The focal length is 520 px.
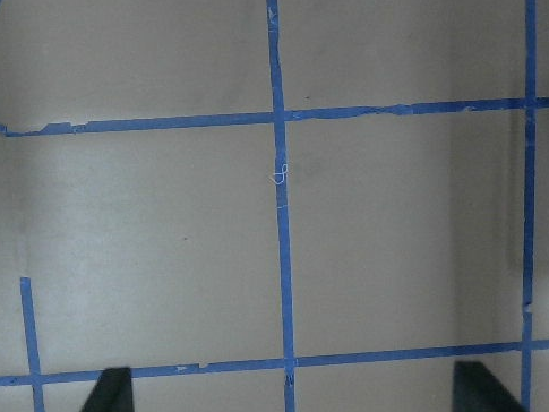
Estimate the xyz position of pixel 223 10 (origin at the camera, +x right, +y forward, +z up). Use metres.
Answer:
(-0.046, 0.463, 0.176)

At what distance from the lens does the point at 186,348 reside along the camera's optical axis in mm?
512

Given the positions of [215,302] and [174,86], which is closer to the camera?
[174,86]

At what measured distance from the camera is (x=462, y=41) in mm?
485

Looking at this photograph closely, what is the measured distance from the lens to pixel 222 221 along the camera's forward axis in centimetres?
49.5

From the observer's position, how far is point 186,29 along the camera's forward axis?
46.4 centimetres

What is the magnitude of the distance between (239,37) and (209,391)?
341 millimetres

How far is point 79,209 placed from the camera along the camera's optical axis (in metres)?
0.482

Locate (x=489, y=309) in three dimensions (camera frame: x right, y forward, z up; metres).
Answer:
(0.212, 0.530, -0.102)

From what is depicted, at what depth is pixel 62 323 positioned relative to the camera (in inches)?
19.62

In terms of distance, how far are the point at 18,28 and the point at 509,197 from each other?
483mm

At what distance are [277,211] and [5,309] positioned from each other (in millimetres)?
276

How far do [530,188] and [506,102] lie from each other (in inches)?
3.42

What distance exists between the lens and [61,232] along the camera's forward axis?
1.589ft

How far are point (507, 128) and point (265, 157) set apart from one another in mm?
232

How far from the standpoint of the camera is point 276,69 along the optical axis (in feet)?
1.561

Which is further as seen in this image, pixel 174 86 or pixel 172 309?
pixel 172 309

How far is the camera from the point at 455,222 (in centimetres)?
51.3

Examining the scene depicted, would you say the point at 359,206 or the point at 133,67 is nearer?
the point at 133,67

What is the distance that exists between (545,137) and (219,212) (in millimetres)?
319

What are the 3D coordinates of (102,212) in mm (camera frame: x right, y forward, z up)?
(-161, 484, -6)
